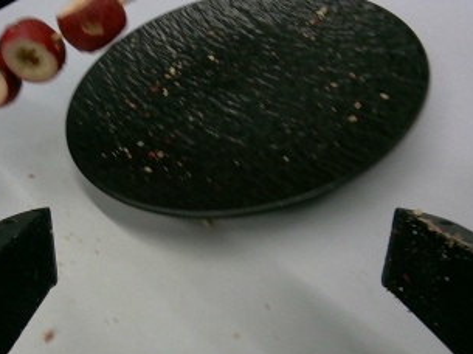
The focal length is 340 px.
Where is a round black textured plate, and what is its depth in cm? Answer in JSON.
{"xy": [255, 97], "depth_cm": 20.5}
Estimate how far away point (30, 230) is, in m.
0.079
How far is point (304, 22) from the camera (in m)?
0.229
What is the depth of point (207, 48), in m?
0.247
